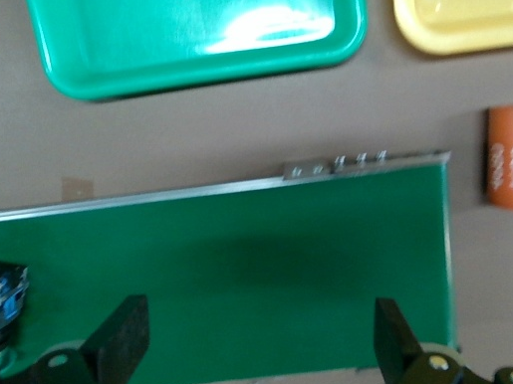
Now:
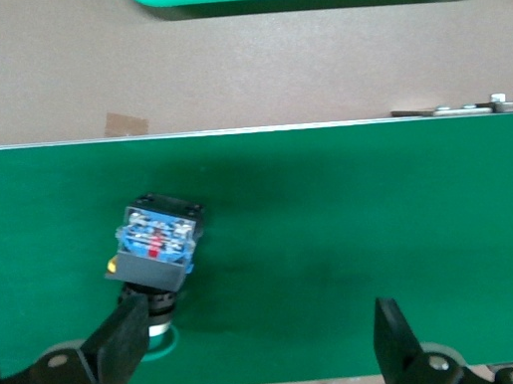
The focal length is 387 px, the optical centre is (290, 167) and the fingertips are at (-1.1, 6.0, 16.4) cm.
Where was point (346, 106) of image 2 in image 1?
[246, 163]
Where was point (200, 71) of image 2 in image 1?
[128, 141]
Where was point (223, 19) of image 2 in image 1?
[142, 100]
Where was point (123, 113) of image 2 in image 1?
[73, 177]
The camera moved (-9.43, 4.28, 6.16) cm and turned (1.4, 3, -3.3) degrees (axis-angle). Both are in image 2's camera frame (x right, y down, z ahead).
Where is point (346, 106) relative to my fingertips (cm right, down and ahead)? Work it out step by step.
Match in image 1: (246, 163)
Lens distortion: small
Without the rotation = (246, 163) rotated by (-1.4, -3, 3.3) degrees = (225, 169)
Disparity in x = 225 − 346 = -121 px
Pixels from centre = 225 − 290 = -65 px
Depth = (focal length × move right − pixels from centre × move ahead) / disparity = (387 × (-9.43) − (-65) × 6.16) / (-121) = (-3649.41 − (-400.4)) / (-121) = -3249.01 / (-121) = 26.9 cm
Right of the camera = (x − centre x) × depth / focal length = (346 − 290) × 26.9 / 387 = 3.9 cm
Down from the camera = (y − centre y) × depth / focal length = (106 − 167) × 26.9 / 387 = -4.2 cm
From the fingertips = (right, down, depth) − fingertips = (3.9, -4.2, 26.9) − (-1.1, 6.0, 16.4) = (5.0, -10.2, 10.5) cm
Between the fingers? no
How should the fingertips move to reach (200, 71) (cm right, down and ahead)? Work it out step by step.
Match in image 1: (128, 141)
Lens distortion: small
Without the rotation = (128, 141) rotated by (-1.4, -3, 3.3) degrees = (105, 140)
Disparity in x = 105 − 200 = -95 px
Pixels from centre = 105 − 290 = -185 px
Depth = (focal length × move right − pixels from centre × move ahead) / disparity = (387 × (-9.43) − (-185) × 6.16) / (-95) = (-3649.41 − (-1139.6)) / (-95) = -2509.81 / (-95) = 26.4 cm
Right of the camera = (x − centre x) × depth / focal length = (200 − 290) × 26.4 / 387 = -6.1 cm
Down from the camera = (y − centre y) × depth / focal length = (71 − 167) × 26.4 / 387 = -6.5 cm
From the fingertips = (right, down, depth) − fingertips = (-6.1, -6.5, 26.4) − (-1.1, 6.0, 16.4) = (-5.0, -12.5, 10.0) cm
Between the fingers? no
